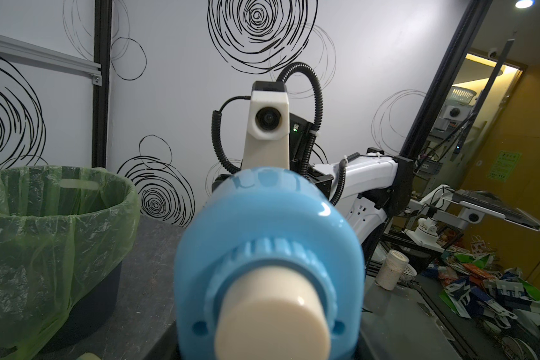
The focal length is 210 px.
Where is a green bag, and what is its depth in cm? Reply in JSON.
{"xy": [49, 221], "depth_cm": 26.9}
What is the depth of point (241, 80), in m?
0.676
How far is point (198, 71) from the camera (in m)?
0.678
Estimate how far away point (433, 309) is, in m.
0.748
